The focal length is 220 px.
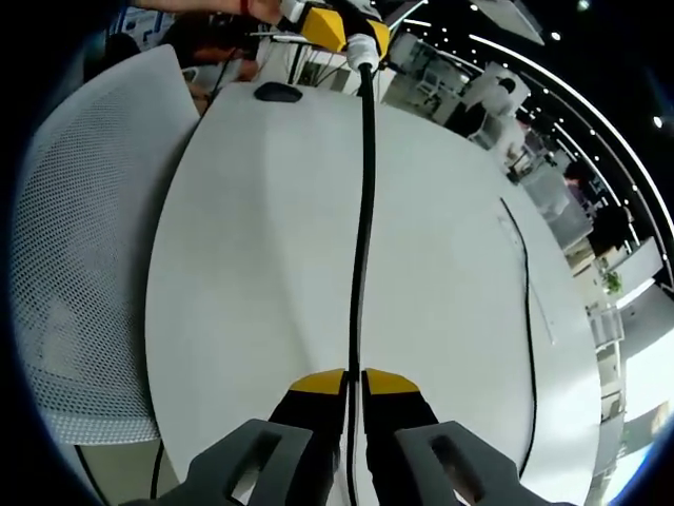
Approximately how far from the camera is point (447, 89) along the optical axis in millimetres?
3004

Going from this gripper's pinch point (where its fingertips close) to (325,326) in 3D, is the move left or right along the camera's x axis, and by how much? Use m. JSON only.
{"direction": "left", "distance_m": 0.021}

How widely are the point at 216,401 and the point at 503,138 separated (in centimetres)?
292.4

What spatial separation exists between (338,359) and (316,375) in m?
0.07

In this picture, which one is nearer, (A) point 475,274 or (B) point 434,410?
(B) point 434,410

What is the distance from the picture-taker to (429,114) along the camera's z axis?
3.47 m

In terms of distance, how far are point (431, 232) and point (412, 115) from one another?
20.97 inches

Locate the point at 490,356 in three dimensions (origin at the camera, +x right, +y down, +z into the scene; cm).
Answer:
(17.1, 11.3, 21.0)

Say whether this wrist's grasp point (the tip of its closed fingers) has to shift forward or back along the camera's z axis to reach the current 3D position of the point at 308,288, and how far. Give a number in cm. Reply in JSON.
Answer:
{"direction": "forward", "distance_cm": 5.5}

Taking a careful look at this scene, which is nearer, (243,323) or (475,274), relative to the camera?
(243,323)

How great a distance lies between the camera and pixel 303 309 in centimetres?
17.0

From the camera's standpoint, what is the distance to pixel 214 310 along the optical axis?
14.3 centimetres

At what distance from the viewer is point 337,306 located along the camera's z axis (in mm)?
182

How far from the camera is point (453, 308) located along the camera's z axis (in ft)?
0.74

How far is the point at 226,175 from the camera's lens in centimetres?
21.0

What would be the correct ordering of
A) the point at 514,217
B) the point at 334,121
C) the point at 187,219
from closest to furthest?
1. the point at 187,219
2. the point at 334,121
3. the point at 514,217

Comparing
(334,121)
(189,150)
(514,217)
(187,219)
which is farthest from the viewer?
(514,217)

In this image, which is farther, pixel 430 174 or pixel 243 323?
pixel 430 174

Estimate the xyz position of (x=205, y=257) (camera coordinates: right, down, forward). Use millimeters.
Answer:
(-118, -4, 160)

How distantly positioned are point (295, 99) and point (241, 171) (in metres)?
0.25

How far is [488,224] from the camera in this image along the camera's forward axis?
0.37m

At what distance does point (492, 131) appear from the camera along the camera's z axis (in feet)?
6.21

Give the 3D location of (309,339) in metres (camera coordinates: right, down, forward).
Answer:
(-0.029, 0.058, 0.159)

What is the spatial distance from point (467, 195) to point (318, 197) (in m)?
0.32

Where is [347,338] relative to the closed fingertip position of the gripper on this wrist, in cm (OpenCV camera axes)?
(-0.4, -0.1, 4.4)

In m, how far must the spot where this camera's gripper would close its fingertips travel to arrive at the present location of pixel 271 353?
0.06

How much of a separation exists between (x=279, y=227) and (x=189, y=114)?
274 mm
